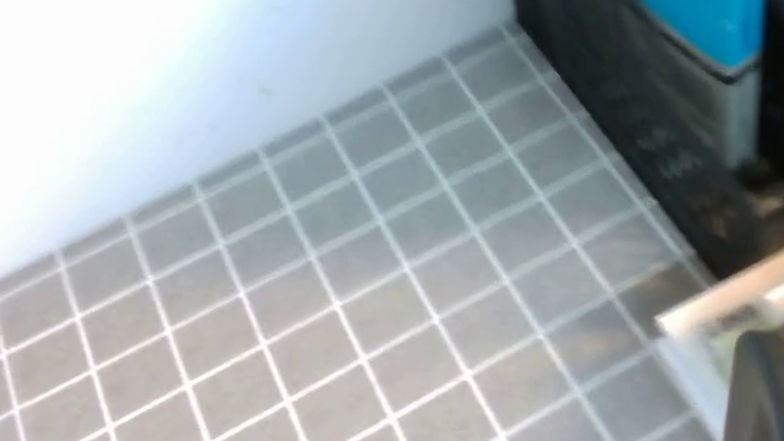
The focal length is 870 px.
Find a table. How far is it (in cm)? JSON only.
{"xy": [331, 292], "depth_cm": 57.0}
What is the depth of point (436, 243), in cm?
58.0
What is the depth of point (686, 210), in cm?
53.2
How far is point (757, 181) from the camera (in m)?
0.553
